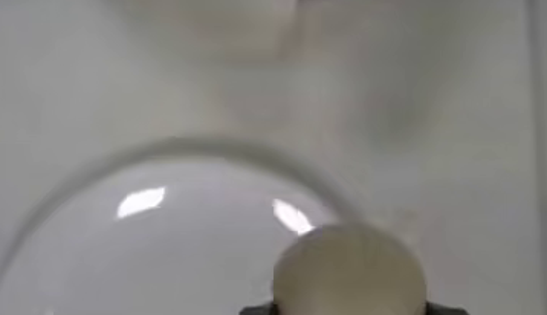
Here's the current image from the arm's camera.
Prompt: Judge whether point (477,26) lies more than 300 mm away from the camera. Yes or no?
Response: Yes

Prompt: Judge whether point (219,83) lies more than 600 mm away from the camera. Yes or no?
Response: No

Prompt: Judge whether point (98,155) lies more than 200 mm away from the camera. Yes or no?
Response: Yes

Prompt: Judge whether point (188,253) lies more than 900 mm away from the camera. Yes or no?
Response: No

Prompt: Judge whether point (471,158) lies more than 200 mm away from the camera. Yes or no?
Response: Yes

